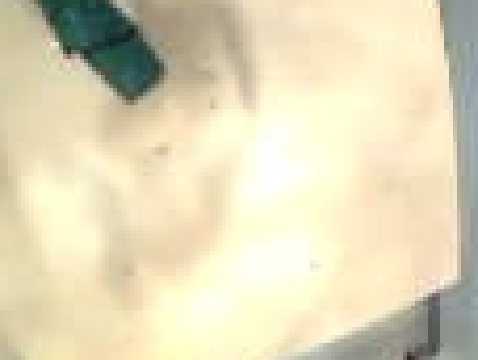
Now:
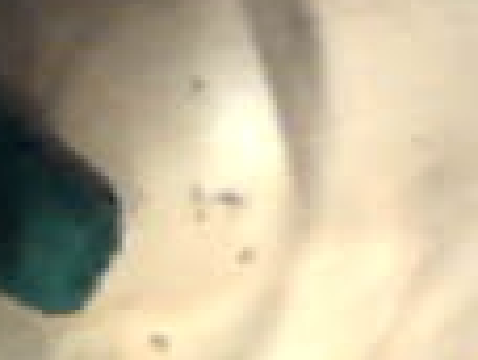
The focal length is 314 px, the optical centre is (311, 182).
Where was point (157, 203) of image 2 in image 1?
[179, 77]
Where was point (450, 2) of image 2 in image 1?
[305, 9]
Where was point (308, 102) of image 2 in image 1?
[239, 46]
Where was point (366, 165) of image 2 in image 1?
[265, 75]
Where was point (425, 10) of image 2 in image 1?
[291, 13]
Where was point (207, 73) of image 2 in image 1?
[203, 32]
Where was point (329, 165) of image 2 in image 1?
[248, 72]
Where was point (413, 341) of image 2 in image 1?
[310, 203]
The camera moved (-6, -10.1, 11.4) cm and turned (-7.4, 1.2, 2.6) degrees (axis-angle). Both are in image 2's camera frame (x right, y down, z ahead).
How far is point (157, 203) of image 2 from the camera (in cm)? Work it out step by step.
In image 1: (179, 77)
Lens distortion: too large to triangulate
Depth by eye ~ 7.8 cm
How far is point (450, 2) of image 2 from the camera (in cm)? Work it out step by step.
In image 1: (305, 9)
Lens distortion: too large to triangulate
Depth by eye ~ 8.6 cm
